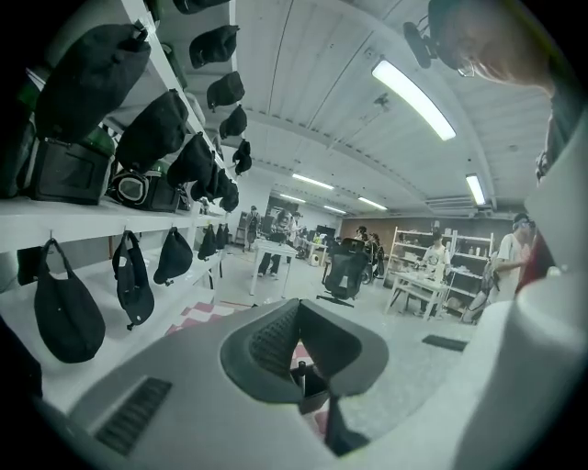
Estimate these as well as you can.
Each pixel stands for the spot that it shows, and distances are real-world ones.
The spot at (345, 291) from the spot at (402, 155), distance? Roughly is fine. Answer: About 2.6 metres, straight-line.
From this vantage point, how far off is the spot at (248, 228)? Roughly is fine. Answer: The camera is 4.3 metres from the spot at (248, 228).
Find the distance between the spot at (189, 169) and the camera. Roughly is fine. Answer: Its depth is about 0.4 metres.
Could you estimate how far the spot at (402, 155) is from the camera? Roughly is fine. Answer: Approximately 2.0 metres.
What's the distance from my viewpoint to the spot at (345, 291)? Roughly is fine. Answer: Close to 1.7 metres.
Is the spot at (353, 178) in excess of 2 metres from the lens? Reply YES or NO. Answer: YES
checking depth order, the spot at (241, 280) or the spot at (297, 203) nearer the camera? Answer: The nearer one is the spot at (241, 280).
